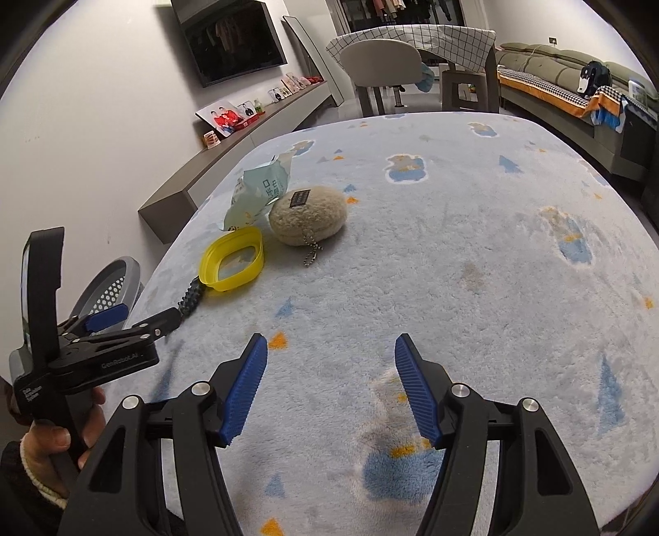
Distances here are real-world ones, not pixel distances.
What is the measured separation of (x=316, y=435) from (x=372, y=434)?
0.033 metres

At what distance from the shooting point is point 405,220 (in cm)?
22.9

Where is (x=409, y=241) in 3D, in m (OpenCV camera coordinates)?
(0.068, -0.035, 0.211)

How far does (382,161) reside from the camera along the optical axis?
32.2 cm

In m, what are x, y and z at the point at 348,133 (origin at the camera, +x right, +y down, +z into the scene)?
(0.034, -0.288, 0.433)

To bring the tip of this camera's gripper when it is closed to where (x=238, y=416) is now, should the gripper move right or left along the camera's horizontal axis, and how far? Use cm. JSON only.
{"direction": "left", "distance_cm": 3.3}

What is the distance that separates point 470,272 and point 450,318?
0.045 metres

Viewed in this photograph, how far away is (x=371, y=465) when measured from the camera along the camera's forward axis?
0.111 metres

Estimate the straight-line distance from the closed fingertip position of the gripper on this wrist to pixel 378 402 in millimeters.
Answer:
44

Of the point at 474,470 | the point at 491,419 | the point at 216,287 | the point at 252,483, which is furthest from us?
the point at 216,287

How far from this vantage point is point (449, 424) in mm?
62

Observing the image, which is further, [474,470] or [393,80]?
[393,80]

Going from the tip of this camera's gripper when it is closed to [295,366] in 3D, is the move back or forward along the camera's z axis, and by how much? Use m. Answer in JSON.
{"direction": "forward", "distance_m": 0.035}

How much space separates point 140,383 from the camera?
0.182 meters

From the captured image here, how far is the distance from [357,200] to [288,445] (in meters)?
0.243

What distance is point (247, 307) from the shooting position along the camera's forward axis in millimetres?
210

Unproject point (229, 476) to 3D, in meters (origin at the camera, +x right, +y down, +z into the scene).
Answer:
(-0.066, 0.127, 0.119)

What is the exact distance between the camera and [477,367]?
0.424 ft

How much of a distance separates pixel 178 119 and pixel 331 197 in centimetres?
128.0

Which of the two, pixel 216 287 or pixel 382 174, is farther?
pixel 382 174

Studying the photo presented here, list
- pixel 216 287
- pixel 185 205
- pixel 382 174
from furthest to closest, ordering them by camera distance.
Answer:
1. pixel 185 205
2. pixel 382 174
3. pixel 216 287

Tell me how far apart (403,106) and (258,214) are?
3.915ft

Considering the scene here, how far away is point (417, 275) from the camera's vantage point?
186mm

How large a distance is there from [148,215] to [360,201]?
956 mm

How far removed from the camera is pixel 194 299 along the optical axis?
22.3 centimetres

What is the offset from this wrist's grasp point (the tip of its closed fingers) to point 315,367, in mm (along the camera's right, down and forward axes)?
(-11, 20, 31)

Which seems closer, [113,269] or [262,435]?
[262,435]
